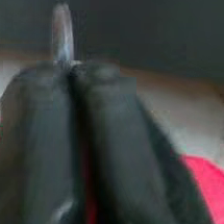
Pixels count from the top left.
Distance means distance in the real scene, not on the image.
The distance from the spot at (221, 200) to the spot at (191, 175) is twenty-eight centimetres.
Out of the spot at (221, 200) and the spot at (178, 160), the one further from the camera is the spot at (221, 200).
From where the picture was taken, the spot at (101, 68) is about eight centimetres away.
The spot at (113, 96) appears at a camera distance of seven centimetres.
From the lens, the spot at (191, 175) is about seven centimetres away.
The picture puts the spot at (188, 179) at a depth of seven centimetres.
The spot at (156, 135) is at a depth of seven centimetres.
